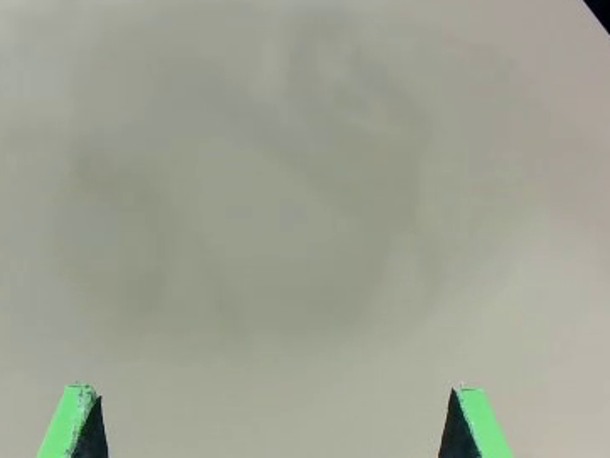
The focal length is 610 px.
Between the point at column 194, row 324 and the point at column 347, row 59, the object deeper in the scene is the point at column 347, row 59.
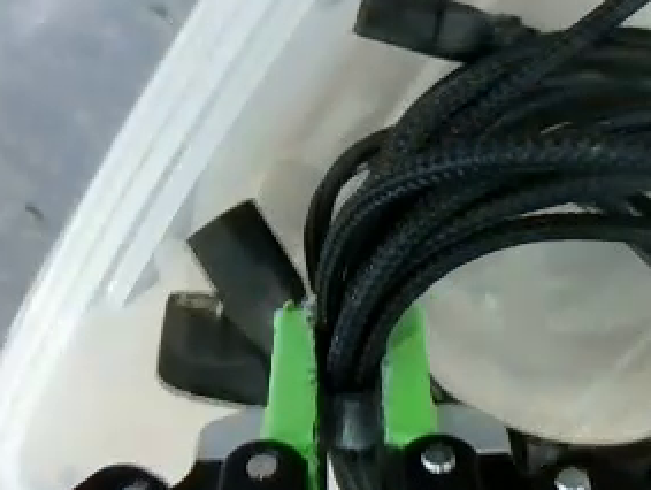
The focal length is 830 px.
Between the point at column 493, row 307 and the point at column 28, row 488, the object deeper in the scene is the point at column 493, row 307.
